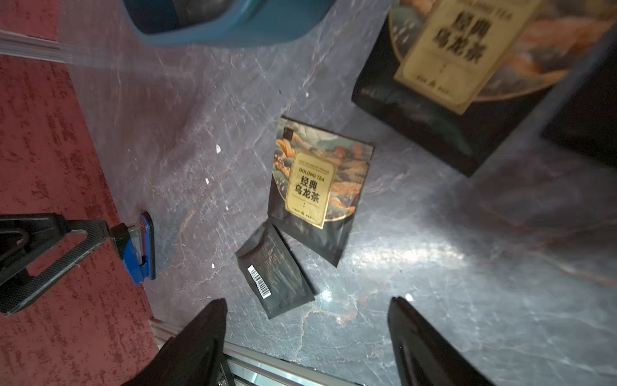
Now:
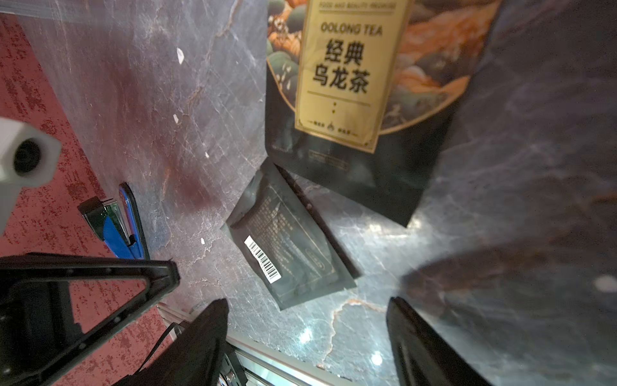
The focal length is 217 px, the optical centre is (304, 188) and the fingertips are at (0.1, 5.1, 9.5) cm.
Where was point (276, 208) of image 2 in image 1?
[271, 249]
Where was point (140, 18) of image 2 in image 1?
[193, 119]
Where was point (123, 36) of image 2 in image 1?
[175, 122]
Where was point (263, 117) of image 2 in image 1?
[268, 197]
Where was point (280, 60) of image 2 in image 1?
[279, 175]
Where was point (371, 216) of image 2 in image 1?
[322, 259]
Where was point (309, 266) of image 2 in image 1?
[289, 286]
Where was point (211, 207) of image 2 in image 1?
[225, 242]
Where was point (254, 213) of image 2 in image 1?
[257, 251]
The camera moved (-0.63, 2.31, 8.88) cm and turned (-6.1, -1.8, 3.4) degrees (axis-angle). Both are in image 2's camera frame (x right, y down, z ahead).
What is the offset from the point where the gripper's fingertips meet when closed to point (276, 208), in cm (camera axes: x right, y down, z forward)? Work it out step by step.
Match in image 1: (271, 249)
Lens distortion: small, but non-square pixels can throw off triangulation
Depth by eye ≈ 12.8 cm
Right of the camera = (x − centre x) × depth ÷ focal length = (276 − 304) × 12.8 ÷ 217 = -1.7 cm
Down from the camera = (y − centre y) × depth ÷ focal length = (208 − 188) × 12.8 ÷ 217 = 1.2 cm
Offset = (right, down, depth) − fingertips = (-1.7, 1.2, 12.8) − (0.1, 5.1, 9.5) = (-1.8, -3.9, 3.3) cm
If I closed now, would that point be between the fingertips? no
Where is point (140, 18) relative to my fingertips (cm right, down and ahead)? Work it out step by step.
Match in image 1: (193, 119)
Lens distortion: small
Without the rotation = (193, 119) rotated by (6.1, 1.8, -3.4) degrees = (193, 101)
Disparity in y = 101 − 18 = 83 px
Pixels from centre = 101 − 188 = -87 px
Depth = (focal length × move down − pixels from centre × move ahead) ÷ disparity = (217 × 2.31 − (-87) × 8.88) ÷ 83 = (501.27 − (-772.56)) ÷ 83 = 1273.83 ÷ 83 = 15.3 cm
Right of the camera ≈ -11.6 cm
Down from the camera ≈ -11.2 cm
Offset = (right, down, depth) − fingertips = (-11.6, -11.2, 15.3) − (0.1, 5.1, 9.5) = (-11.7, -16.3, 5.8) cm
If I closed now, would that point be between the fingertips? no
